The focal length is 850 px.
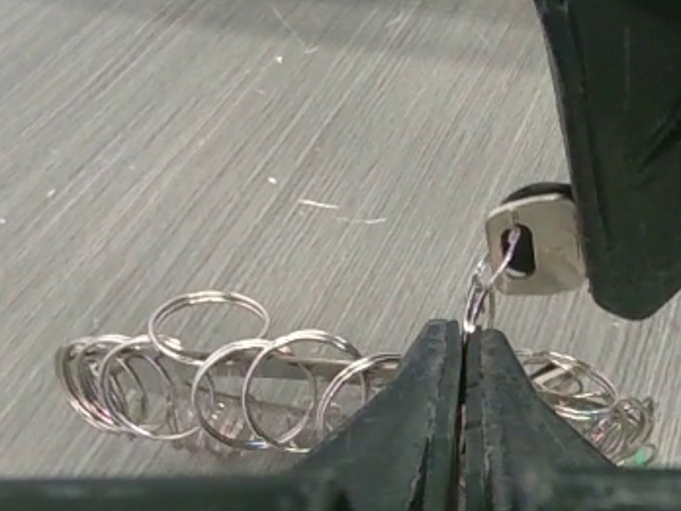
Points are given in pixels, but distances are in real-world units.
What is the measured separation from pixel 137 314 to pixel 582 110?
0.23m

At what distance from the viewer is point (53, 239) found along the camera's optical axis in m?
0.35

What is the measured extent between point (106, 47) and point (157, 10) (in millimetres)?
38

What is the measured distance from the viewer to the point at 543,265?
16.6cm

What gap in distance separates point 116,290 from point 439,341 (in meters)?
0.23

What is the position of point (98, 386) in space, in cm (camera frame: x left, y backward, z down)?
(8.0, -30.2, 4.4)

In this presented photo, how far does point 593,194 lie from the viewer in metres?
0.14

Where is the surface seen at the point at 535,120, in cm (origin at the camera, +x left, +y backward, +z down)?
(-9.1, -38.5, -6.3)

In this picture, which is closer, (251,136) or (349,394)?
(349,394)

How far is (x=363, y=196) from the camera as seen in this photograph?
0.36 meters

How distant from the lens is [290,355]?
12.03 inches

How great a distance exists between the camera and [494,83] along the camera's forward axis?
0.41m

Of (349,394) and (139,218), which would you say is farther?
(139,218)

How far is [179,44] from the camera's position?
441mm

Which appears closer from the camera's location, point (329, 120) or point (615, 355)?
point (615, 355)

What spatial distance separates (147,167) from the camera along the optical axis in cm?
38.1

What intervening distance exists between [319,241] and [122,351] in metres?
0.09
